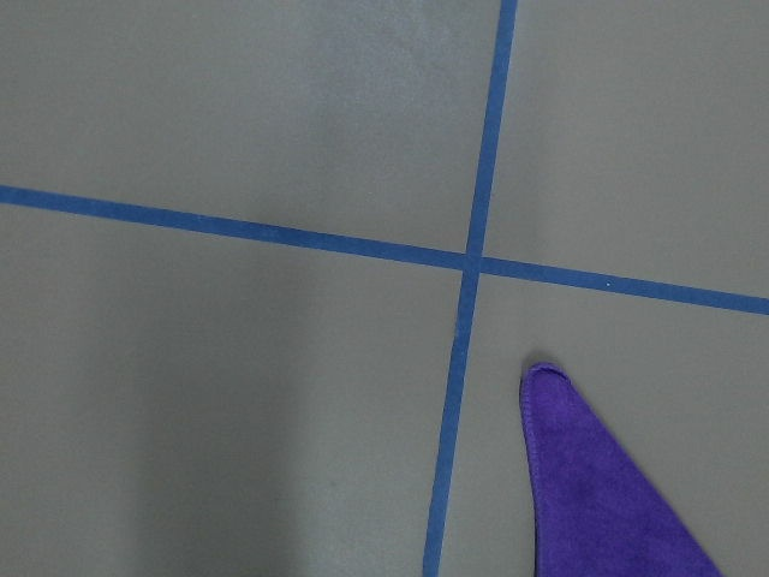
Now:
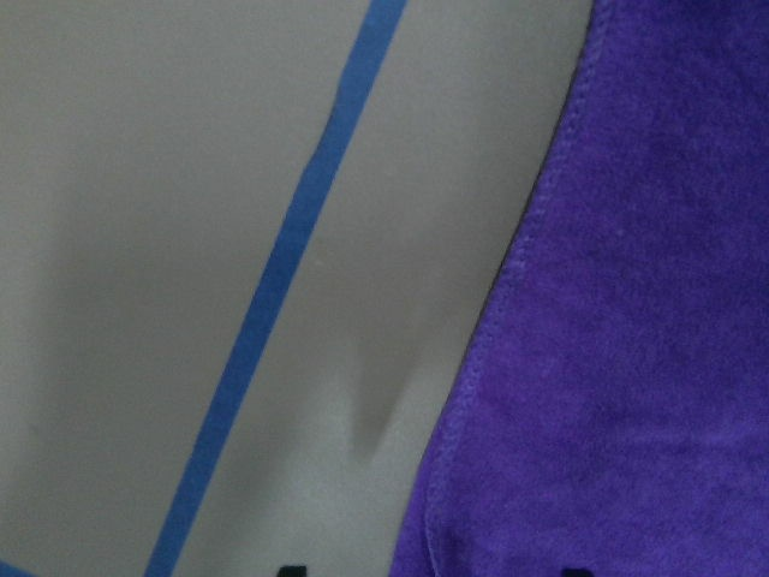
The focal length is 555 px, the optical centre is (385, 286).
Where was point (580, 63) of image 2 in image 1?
[536, 521]
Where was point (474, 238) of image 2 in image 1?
out of view
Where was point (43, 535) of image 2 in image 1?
out of view
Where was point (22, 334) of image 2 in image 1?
out of view
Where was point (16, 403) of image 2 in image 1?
out of view
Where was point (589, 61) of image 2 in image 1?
[540, 521]
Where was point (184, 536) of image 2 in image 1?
out of view
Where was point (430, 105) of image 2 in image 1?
[469, 558]
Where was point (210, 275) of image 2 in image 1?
out of view
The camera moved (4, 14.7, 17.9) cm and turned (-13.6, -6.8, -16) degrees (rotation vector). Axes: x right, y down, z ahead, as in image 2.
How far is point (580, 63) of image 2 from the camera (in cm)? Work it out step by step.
In image 1: (536, 521)
Lens distortion: small
With the camera's turn undone = (536, 521) rotated by (13.6, 6.8, 16) degrees = (543, 423)
Shift in y = 423 - 63 = 360 px
Pixels from centre = 423 - 286 = 137 px
Depth = (focal length * move down - pixels from centre * move ahead) / shift = (555 * 14.7 - 137 * 17.9) / 360 = (8158.5 - 2452.3) / 360 = 5706.2 / 360 = 15.9 cm
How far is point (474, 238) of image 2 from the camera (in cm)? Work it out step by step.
In image 1: out of view, so can't triangulate
Depth by eye ≈ 17.6 cm
